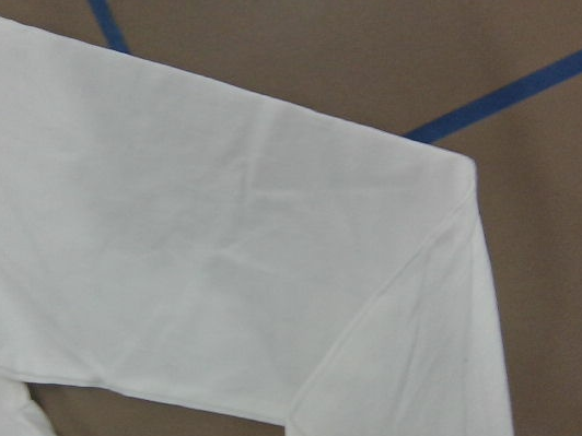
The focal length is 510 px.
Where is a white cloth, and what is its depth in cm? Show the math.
Pixel: (138, 227)
Endpoints: (167, 401), (260, 95)
Size in the image = sqrt((260 - 167)**2 + (401 - 95)**2) = 320 px
Real size ~ 18.0 cm
Distance from the camera = focal length * real size / size in the image = 510 * 18.0 / 320 = 28.7 cm
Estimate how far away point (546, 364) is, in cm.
25.7
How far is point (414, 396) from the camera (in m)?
0.255
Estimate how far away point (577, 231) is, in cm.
24.7
